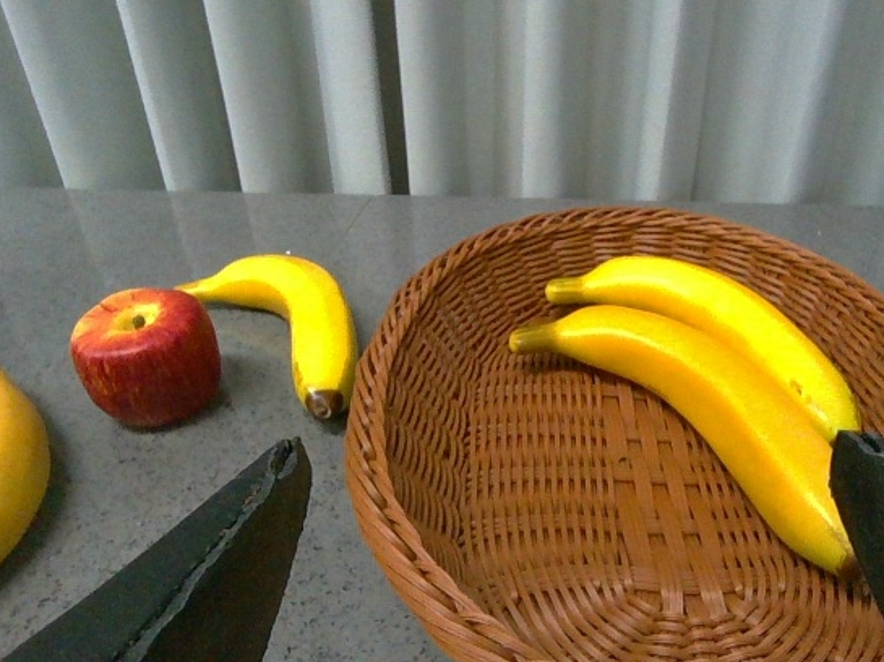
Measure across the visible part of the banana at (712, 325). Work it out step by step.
Real span ≈ 16.3 cm
Edge pixels: (597, 268), (854, 396)
Span in the image = √((854 − 597)² + (396 − 268)²) = 287 px
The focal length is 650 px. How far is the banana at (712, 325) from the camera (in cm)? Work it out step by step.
Distance from the camera = focal length × real span / span in the image = 650 × 16.3 / 287 = 36.9 cm
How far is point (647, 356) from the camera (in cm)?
33.6
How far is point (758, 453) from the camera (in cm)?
27.2
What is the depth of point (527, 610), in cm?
23.8
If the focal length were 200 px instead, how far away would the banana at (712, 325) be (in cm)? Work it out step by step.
Distance from the camera = focal length × real span / span in the image = 200 × 16.3 / 287 = 11.4 cm
